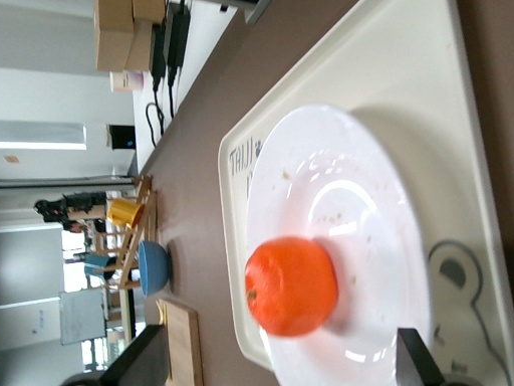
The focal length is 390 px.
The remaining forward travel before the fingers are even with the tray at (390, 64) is nine centimetres.
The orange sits eleven centimetres from the gripper's fingertips.
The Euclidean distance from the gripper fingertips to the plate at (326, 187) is fifteen centimetres.
